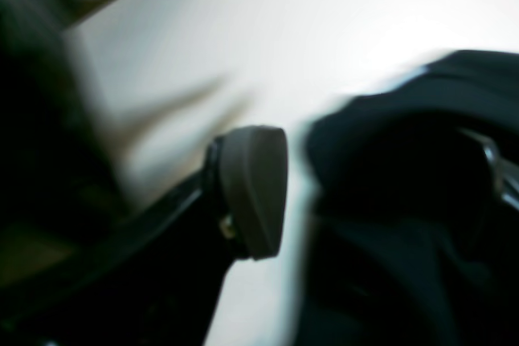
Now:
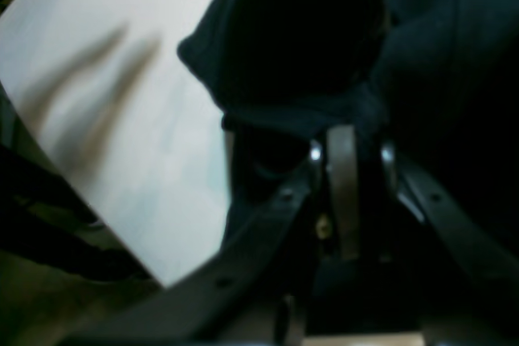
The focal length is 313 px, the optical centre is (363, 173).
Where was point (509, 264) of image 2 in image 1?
on the gripper
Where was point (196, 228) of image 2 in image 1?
[257, 306]
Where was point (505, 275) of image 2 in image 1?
on the gripper
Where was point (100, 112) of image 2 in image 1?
[184, 153]
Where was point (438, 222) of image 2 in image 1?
on the gripper
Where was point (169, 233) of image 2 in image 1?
[229, 305]
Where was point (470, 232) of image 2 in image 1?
on the gripper
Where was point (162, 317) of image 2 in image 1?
on the gripper
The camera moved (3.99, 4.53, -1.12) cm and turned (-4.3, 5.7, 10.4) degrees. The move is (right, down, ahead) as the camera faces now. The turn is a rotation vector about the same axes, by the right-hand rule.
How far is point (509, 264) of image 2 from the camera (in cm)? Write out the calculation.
Same point in image 1: it moves with the camera, so can't triangulate
Depth by eye ≈ 6.2 cm
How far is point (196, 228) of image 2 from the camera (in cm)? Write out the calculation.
Same point in image 1: (257, 306)
Lens distortion: small
With the camera's turn undone = (257, 306) rotated by (4.3, -5.7, -10.4) degrees = (249, 303)
Disparity in y = 303 − 228 = 75 px
Pixels from centre = 303 − 173 = 130 px
Depth = (focal length × move down − pixels from centre × move ahead) / disparity = (313 × 4.53 − 130 × (-1.12)) / 75 = (1417.89 − (-145.6)) / 75 = 1563.49 / 75 = 20.8 cm
